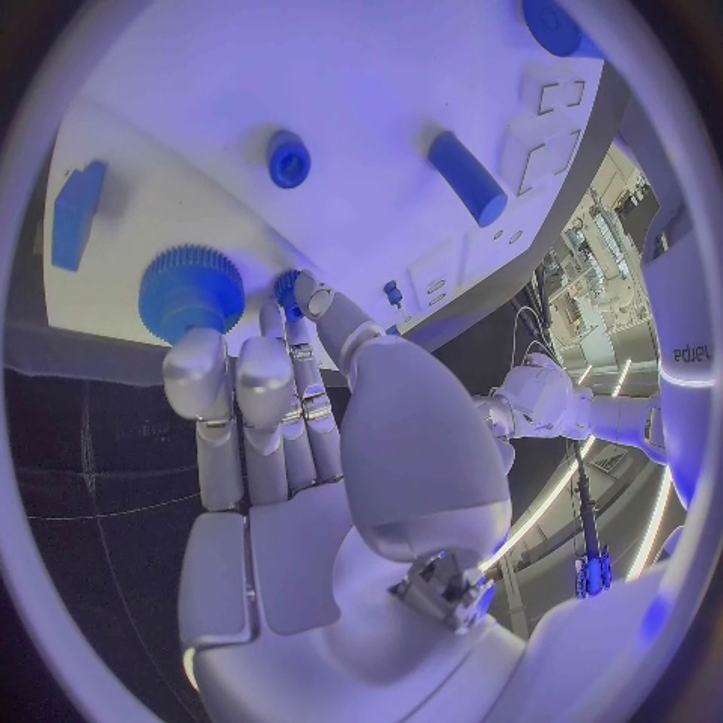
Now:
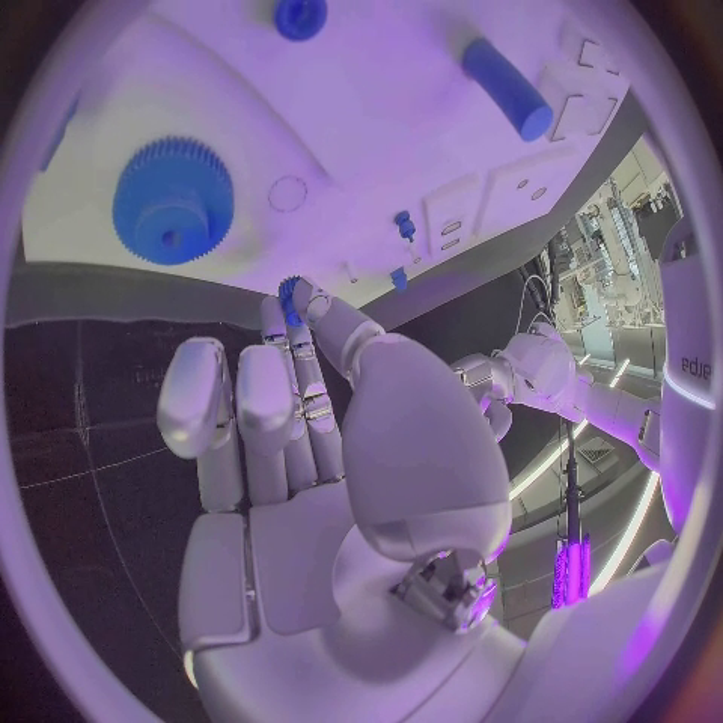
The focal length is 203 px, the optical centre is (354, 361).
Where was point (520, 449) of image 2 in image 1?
[531, 477]
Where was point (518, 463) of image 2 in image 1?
[531, 490]
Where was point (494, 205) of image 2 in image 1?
[473, 259]
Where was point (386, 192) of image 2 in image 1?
[373, 269]
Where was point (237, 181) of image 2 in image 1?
[245, 277]
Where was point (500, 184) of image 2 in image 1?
[476, 240]
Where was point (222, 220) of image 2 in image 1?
[235, 313]
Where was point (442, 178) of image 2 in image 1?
[422, 248]
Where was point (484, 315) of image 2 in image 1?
[479, 353]
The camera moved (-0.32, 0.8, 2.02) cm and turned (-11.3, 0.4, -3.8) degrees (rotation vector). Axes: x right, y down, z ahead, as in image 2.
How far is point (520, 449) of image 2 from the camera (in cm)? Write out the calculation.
Same point in image 1: (531, 477)
Lens distortion: too large to triangulate
Depth ≈ 101.7 cm
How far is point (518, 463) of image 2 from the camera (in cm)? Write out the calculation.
Same point in image 1: (531, 490)
Lens distortion: too large to triangulate
Depth ≈ 102.8 cm
